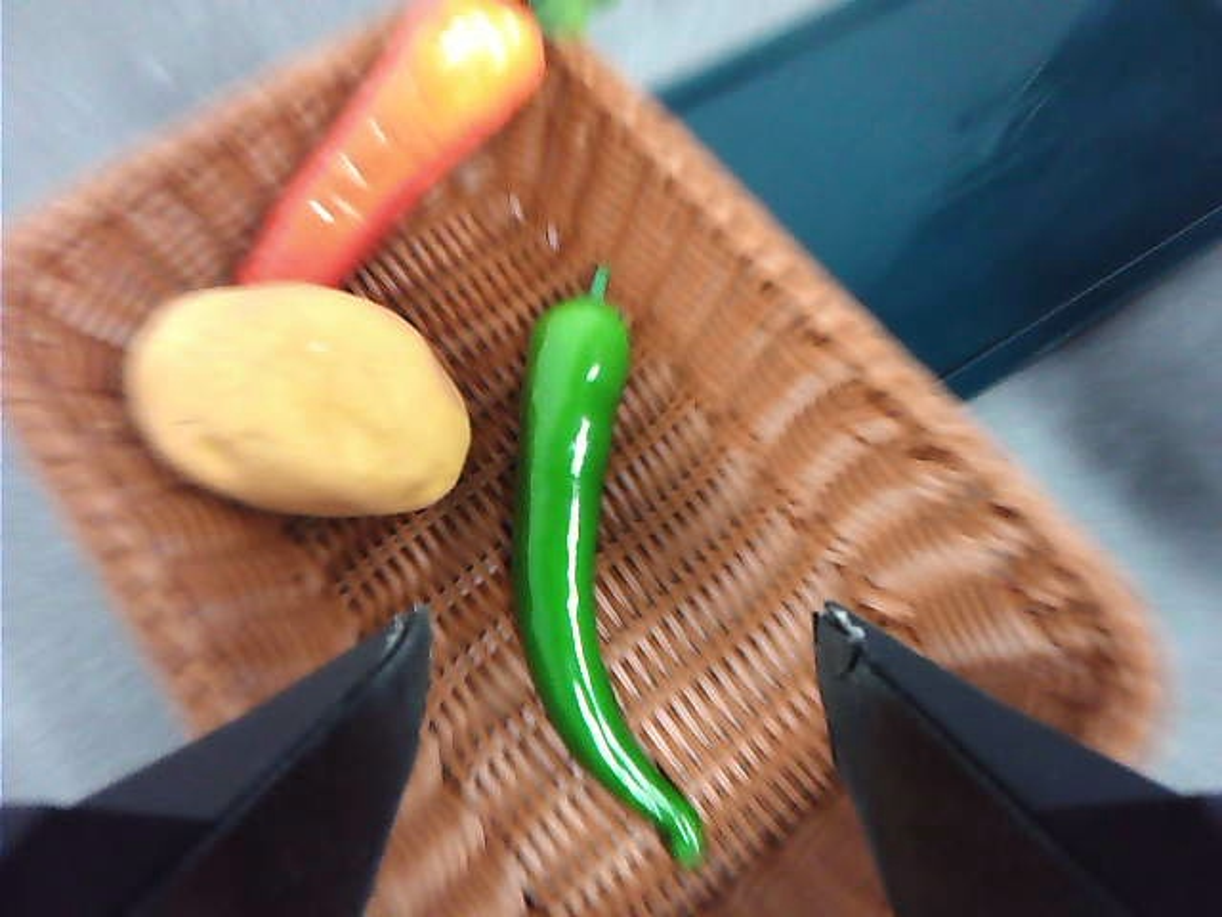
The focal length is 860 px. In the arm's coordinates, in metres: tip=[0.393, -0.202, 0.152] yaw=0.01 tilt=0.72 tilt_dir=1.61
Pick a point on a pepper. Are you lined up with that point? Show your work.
Pepper: pixel (579, 344)
Where the gripper would land if lowered straight down: (636, 708)
Gap right in the image ≈ -0.016 m
Gap up in the image ≈ 0.100 m
Image right, in the arm's axes = (cos(yaw), sin(yaw)) = (cos(0.01), sin(0.01)) = (1.000, 0.010)
Image up, in the arm's axes = (-sin(yaw), cos(yaw)) = (-0.010, 1.000)
Move = gap right * image right + gap up * image up = -0.016 * (1.000, 0.010) + 0.100 * (-0.010, 1.000) = (-0.017, 0.100) m
Target = tip + move = (0.393, -0.202) + (-0.017, 0.100) = (0.376, -0.102) m
Length of the move = sqrt((-0.017)^2 + 0.100^2) = 0.101 m
Lined up (within 0.02 m)? 0.101 >= 0.02, so no
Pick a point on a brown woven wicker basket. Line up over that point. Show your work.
Brown woven wicker basket: pixel (795, 469)
Where the gripper would land if lowered straight down: (636, 708)
Gap right in the image ≈ 0.049 m
Gap up in the image ≈ 0.070 m
Image right, in the arm's axes = (cos(yaw), sin(yaw)) = (cos(0.01), sin(0.01)) = (1.000, 0.010)
Image up, in the arm's axes = (-sin(yaw), cos(yaw)) = (-0.010, 1.000)
Move = gap right * image right + gap up * image up = 0.049 * (1.000, 0.010) + 0.070 * (-0.010, 1.000) = (0.048, 0.070) m
Target = tip + move = (0.393, -0.202) + (0.048, 0.070) = (0.441, -0.132) m
Length of the move = sqrt(0.048^2 + 0.070^2) = 0.085 m
Lined up already (within 0.02 m)? 0.085 >= 0.02, so no
